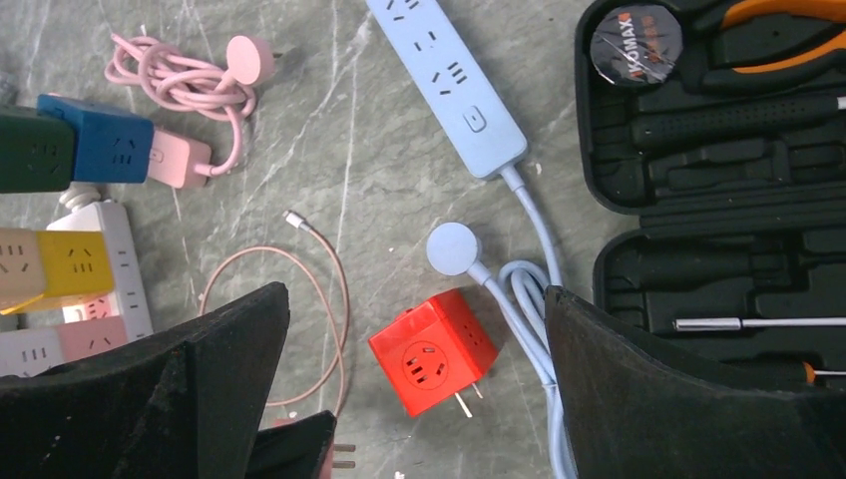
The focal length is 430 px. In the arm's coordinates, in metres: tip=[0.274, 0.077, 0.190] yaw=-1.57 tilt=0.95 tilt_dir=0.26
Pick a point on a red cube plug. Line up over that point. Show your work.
Red cube plug: at (433, 348)
Where the gripper would land: (503, 272)
Offset right in the picture: about -0.037 m
Offset up in the picture: about -0.048 m
Picture right, in the arm's axes = (cos(yaw), sin(yaw)) = (cos(-1.57), sin(-1.57)) = (0.001, -1.000)
Picture up, in the arm's axes = (-sin(yaw), cos(yaw)) = (1.000, 0.001)
Move = offset right * picture right + offset up * picture up = -0.037 * (0.001, -1.000) + (-0.048) * (1.000, 0.001) = (-0.048, 0.037) m
Target = tip + move = (0.274, 0.077) + (-0.048, 0.037) = (0.226, 0.114) m
Length of the move = sqrt((-0.048)^2 + 0.037^2) = 0.061 m
Lined up before moving (within 0.02 m)? 0.061 >= 0.02, so no
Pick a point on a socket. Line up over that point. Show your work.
Socket: at (486, 135)
Where the gripper would land: (503, 272)
Offset right in the picture: about -0.009 m
Offset up in the picture: about 0.094 m
Picture right, in the arm's axes = (cos(yaw), sin(yaw)) = (cos(-1.57), sin(-1.57)) = (0.001, -1.000)
Picture up, in the arm's axes = (-sin(yaw), cos(yaw)) = (1.000, 0.001)
Move = offset right * picture right + offset up * picture up = -0.009 * (0.001, -1.000) + 0.094 * (1.000, 0.001) = (0.094, 0.009) m
Target = tip + move = (0.274, 0.077) + (0.094, 0.009) = (0.368, 0.086) m
Length of the move = sqrt(0.094^2 + 0.009^2) = 0.094 m
Lined up before moving (within 0.02 m)? 0.094 >= 0.02, so no
